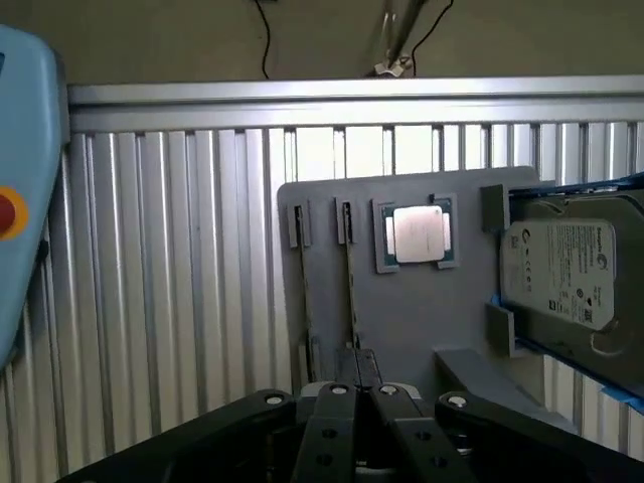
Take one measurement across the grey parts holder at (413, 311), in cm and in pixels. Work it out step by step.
Real span ≈ 17.1 cm
Edges: (285, 295), (497, 280)
Span in the image = √((497 - 285)² + (295 - 280)²) = 213 px
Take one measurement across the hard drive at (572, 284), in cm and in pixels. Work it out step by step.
Real span ≈ 10.3 cm
Edges: (572, 188), (572, 363)
Span in the image = 363 - 188 = 175 px
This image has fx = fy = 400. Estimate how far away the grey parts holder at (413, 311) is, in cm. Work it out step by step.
Distance = focal length × real span / span in the image = 400 × 17.1 / 213 = 32.1 cm
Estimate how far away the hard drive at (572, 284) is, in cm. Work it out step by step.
Distance = focal length × real span / span in the image = 400 × 10.3 / 175 = 23.5 cm
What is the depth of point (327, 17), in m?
1.119
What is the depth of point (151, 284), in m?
0.323
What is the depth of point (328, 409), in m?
0.097
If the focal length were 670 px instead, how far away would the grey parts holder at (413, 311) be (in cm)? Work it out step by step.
Distance = focal length × real span / span in the image = 670 × 17.1 / 213 = 53.8 cm
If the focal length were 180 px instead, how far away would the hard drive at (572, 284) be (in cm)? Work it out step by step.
Distance = focal length × real span / span in the image = 180 × 10.3 / 175 = 10.6 cm
